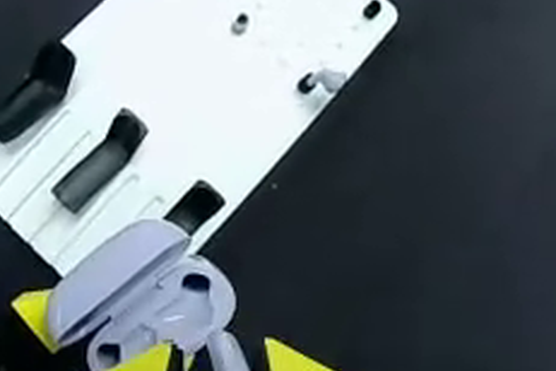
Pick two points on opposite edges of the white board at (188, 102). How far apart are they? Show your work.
Actual size ≈ 15.8 cm
Edge pixels: (99, 7), (260, 180)
Apparent size = √((260 − 99)² + (180 − 7)²) = 236 px
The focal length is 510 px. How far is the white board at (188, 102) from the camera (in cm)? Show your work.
Depth = focal length × actual size / apparent size = 510 × 15.8 / 236 = 34.1 cm
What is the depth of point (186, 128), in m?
0.322
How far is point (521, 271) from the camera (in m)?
0.355
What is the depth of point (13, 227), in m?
0.297
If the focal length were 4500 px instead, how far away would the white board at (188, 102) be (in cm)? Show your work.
Depth = focal length × actual size / apparent size = 4500 × 15.8 / 236 = 301.3 cm
